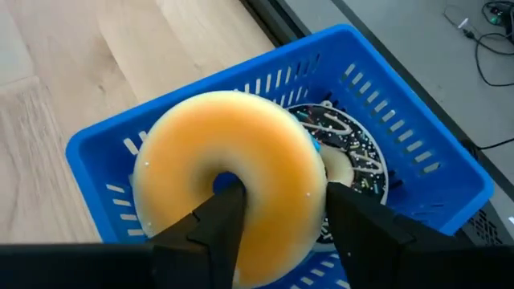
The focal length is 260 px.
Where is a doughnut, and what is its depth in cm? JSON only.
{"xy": [227, 132], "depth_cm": 9.8}
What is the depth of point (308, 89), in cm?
17.1
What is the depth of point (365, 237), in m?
0.072
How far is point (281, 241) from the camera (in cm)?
9.7
